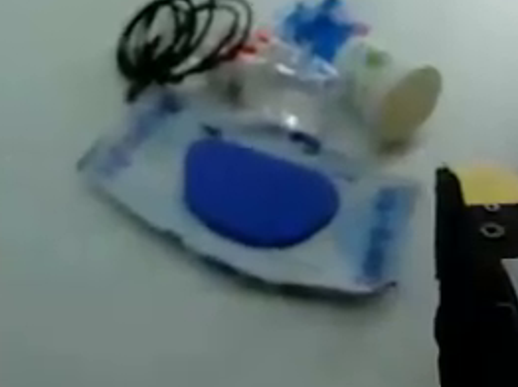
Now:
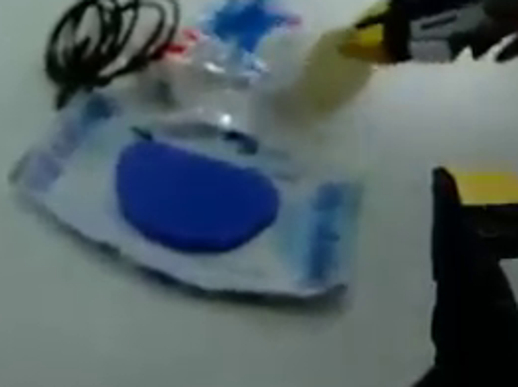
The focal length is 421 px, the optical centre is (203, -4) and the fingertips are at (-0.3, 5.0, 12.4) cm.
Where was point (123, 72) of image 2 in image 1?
[195, 70]
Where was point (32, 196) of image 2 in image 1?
[99, 184]
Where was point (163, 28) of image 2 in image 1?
[236, 30]
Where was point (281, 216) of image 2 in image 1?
[340, 215]
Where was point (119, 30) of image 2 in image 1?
[193, 30]
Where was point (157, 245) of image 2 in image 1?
[219, 237]
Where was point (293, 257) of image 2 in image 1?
[350, 255]
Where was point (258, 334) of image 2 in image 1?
[310, 328]
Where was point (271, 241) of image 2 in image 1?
[330, 239]
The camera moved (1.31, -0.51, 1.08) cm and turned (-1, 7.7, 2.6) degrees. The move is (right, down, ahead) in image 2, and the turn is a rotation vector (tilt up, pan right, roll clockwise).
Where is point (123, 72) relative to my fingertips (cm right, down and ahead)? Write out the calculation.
Match in image 1: (195, 70)
Lens distortion: too large to triangulate
Depth by eye ~ 30.6 cm
Right of the camera ~ -5.9 cm
Down from the camera ~ 5.7 cm
Offset = (right, down, depth) - fingertips = (-5.9, 5.7, 30.6) - (-0.3, 5.0, 12.4) = (-5.6, 0.7, 18.2) cm
If I closed now, would that point be between the fingertips? no
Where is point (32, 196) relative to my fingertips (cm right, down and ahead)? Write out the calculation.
Match in image 1: (99, 184)
Lens distortion: too large to triangulate
Depth by eye ~ 22.4 cm
Right of the camera ~ -10.6 cm
Down from the camera ~ 12.5 cm
Offset = (right, down, depth) - fingertips = (-10.6, 12.5, 22.4) - (-0.3, 5.0, 12.4) = (-10.3, 7.5, 10.0) cm
If I closed now, would that point be between the fingertips? no
